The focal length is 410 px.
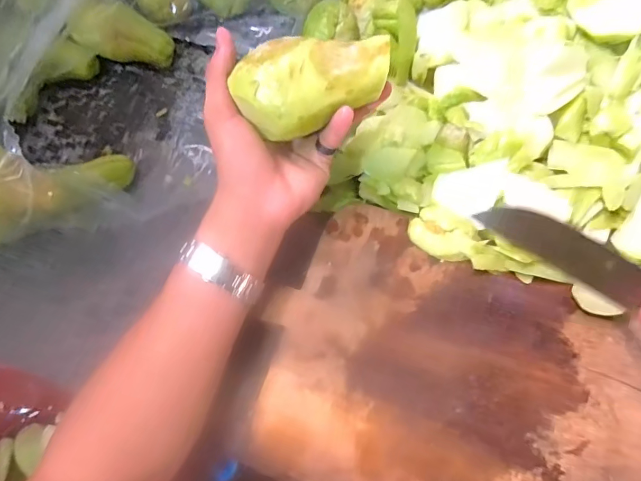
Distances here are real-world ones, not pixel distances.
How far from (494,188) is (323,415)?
247 mm

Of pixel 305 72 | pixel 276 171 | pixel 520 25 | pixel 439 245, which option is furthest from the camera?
pixel 520 25

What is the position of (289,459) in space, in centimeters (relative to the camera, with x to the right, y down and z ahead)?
(-2.2, 15.8, 29.3)

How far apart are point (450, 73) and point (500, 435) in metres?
0.33

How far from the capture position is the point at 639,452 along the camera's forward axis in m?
0.29

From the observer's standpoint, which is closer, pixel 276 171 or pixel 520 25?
pixel 276 171

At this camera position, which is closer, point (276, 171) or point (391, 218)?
point (276, 171)

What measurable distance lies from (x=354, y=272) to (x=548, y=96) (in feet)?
0.78

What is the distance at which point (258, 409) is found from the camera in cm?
30.7

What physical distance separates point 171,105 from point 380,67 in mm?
290

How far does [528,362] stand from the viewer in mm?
321

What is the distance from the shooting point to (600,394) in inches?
12.17

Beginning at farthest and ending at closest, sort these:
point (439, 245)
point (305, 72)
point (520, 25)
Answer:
point (520, 25)
point (439, 245)
point (305, 72)

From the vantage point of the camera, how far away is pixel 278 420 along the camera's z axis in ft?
1.00

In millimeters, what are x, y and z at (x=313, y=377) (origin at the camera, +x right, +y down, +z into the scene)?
(-6, 107, 318)

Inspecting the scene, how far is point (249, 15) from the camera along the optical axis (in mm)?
532

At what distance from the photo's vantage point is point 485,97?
38.4cm

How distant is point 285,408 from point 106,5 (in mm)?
438

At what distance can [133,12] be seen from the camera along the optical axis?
441 mm

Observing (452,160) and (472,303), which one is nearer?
(472,303)

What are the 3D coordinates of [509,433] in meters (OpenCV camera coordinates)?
(0.140, 0.144, 0.300)

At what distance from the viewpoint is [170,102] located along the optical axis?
1.569ft

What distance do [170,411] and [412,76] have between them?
385 millimetres
